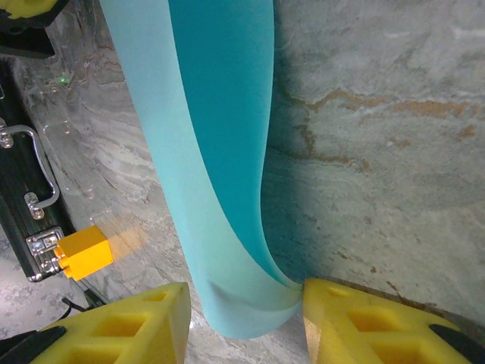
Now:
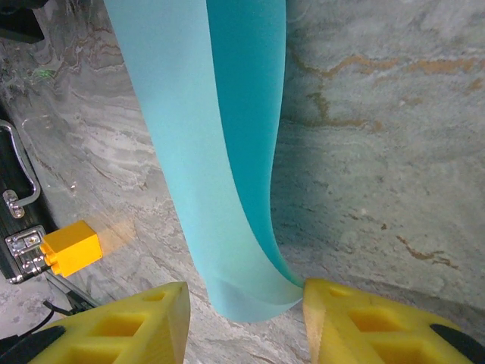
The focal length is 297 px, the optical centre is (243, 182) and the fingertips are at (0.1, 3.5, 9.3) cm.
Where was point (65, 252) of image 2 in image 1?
[77, 256]
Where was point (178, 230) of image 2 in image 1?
[178, 246]
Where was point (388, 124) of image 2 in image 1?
[376, 164]
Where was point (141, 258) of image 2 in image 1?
[146, 268]
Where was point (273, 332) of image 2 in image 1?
[267, 358]
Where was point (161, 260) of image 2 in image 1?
[164, 272]
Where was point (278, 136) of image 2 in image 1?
[266, 162]
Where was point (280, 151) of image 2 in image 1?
[269, 180]
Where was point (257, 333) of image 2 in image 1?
[252, 356]
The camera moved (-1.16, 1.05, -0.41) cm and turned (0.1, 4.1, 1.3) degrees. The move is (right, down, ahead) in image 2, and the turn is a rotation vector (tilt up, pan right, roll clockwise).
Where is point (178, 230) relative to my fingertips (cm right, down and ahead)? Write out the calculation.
Match in image 1: (178, 246)
Lens distortion: small
With the camera's turn undone = (178, 246) rotated by (-0.1, -4.1, -1.3) degrees = (157, 249)
Parallax in x = 157 - 178 = -21 px
Pixels from centre = 157 - 243 = -86 px
Depth = (focal length * move right - pixels from centre * move ahead) / parallax = (297 * (-1.16) - (-86) * (-0.41)) / (-21) = (-344.52 - 35.26) / (-21) = -379.78 / (-21) = 18.1 cm
Right of the camera = (x - centre x) * depth / focal length = (178 - 243) * 18.1 / 297 = -4.0 cm
Down from the camera = (y - centre y) * depth / focal length = (230 - 182) * 18.1 / 297 = 2.9 cm
From the fingertips = (right, down, depth) - fingertips = (-4.0, 2.9, 18.1) - (0.1, 3.5, 9.3) = (-4.1, -0.6, 8.8) cm
Is that point where the fingertips would close? no
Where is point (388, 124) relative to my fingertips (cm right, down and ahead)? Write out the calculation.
Match in image 1: (376, 164)
Lens distortion: small
With the camera's turn undone = (376, 164) rotated by (-0.1, -4.1, -1.3) degrees = (351, 162)
Parallax in y = 162 - 124 = 38 px
Pixels from centre = 162 - 182 = -20 px
Depth = (focal length * move down - pixels from centre * move ahead) / parallax = (297 * 1.05 - (-20) * (-0.41)) / 38 = (311.85 - 8.2) / 38 = 303.65 / 38 = 8.0 cm
Right of the camera = (x - centre x) * depth / focal length = (388 - 243) * 8.0 / 297 = 3.9 cm
Down from the camera = (y - centre y) * depth / focal length = (124 - 182) * 8.0 / 297 = -1.6 cm
From the fingertips = (right, down, depth) - fingertips = (3.9, -1.6, 8.0) - (0.1, 3.5, 9.3) = (3.8, -5.1, -1.3) cm
Is that point where the fingertips would close? no
